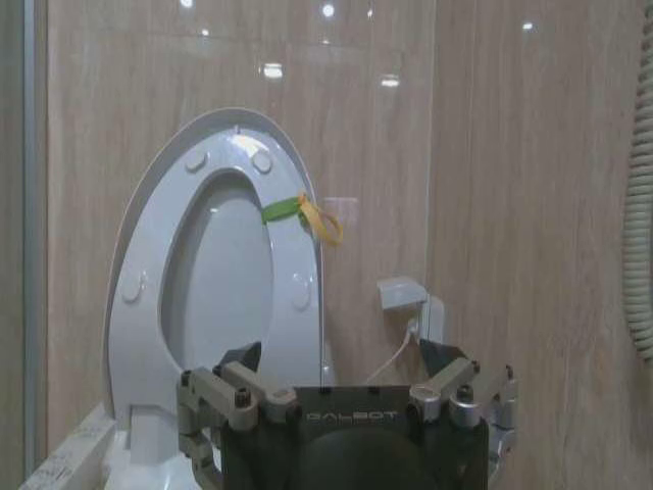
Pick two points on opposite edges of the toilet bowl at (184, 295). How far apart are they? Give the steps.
True size ~ 37.7 cm
Opposite edges: (108, 302), (321, 284)
Size in the image = sqrt((321 - 108)**2 + (302 - 284)**2) = 214 px
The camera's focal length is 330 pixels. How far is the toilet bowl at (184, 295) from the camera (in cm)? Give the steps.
Depth = focal length * true size / size in the image = 330 * 37.7 / 214 = 58.1 cm
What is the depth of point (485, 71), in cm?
62.2
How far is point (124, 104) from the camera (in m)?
0.893
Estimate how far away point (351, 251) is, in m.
0.900
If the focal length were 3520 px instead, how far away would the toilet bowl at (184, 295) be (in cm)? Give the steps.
Depth = focal length * true size / size in the image = 3520 * 37.7 / 214 = 620.1 cm
